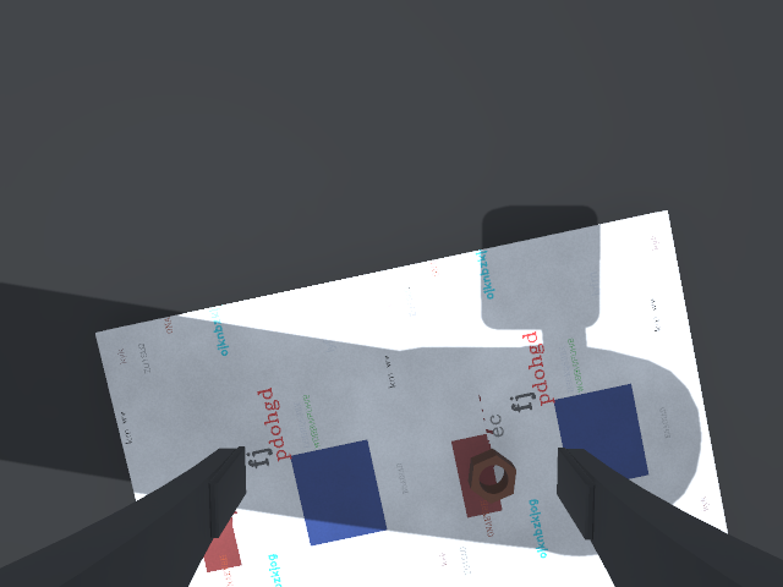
Lining up the fingers on the nut at (494, 489) means moving them 3.6 centimetres right and 3.6 centimetres down.
To line the gripper up with the book at (420, 400), it needs to move 0.8 centimetres right.
To point straight at pixel (277, 29), the robot's hand shifts in its camera picture up.
Measured in the wrist cam image, pixel (542, 384)'s vertical distance from the end effector's aim line is 0.3 centimetres up.
